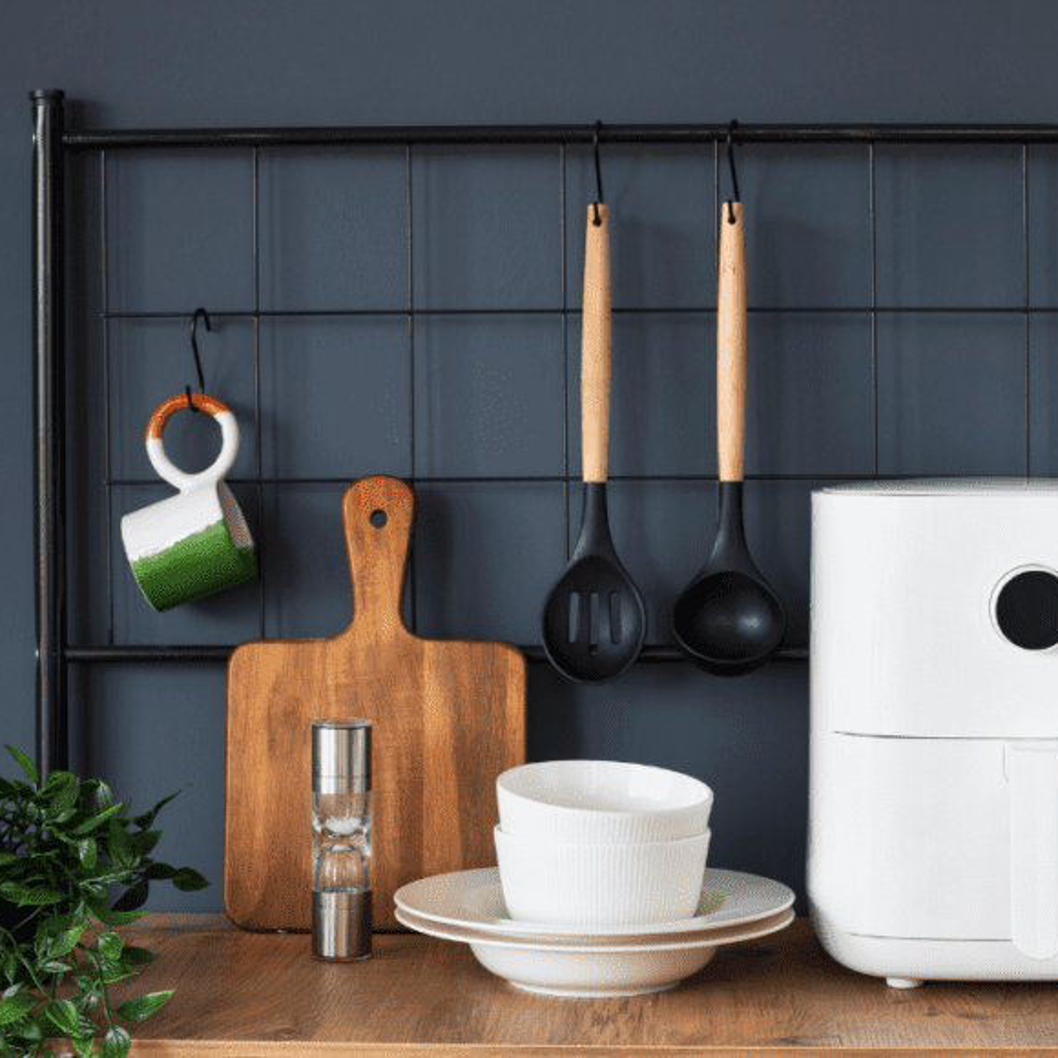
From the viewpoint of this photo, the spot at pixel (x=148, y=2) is 1.43 m away.
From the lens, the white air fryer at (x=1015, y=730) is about 1.20 m away.
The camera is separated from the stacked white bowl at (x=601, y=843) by 1.20 m.
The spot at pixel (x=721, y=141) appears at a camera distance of 1.40 m.
